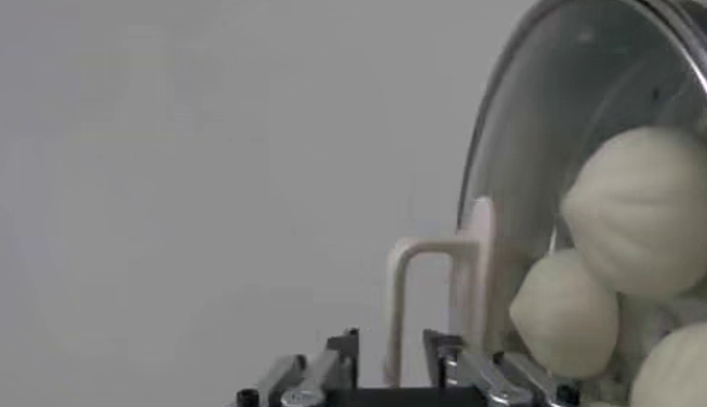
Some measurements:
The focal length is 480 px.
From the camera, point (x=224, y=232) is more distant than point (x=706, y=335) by 34.6 centimetres.
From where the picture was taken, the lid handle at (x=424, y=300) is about 51.9 centimetres away.
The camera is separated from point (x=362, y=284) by 51.8 centimetres.
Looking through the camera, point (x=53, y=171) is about 50.9 centimetres away.
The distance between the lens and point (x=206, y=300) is 51.8 centimetres.
